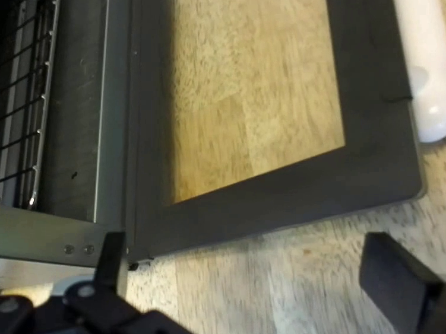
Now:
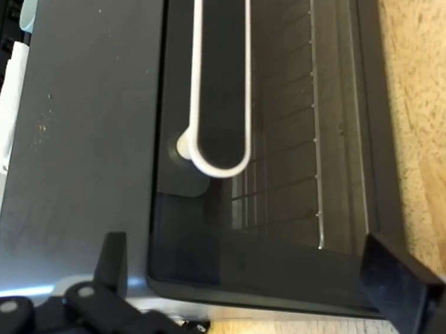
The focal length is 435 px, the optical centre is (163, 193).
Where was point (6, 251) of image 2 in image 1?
out of view
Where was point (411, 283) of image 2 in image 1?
on the gripper
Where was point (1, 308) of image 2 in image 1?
on the gripper
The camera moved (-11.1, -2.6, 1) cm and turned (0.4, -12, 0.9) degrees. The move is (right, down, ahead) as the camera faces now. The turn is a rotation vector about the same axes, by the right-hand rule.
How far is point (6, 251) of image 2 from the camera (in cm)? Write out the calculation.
Same point in image 1: out of view, so can't triangulate
Depth ≈ 31.4 cm
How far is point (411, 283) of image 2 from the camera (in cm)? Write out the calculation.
Same point in image 1: it moves with the camera, so can't triangulate
Depth ≈ 12.9 cm
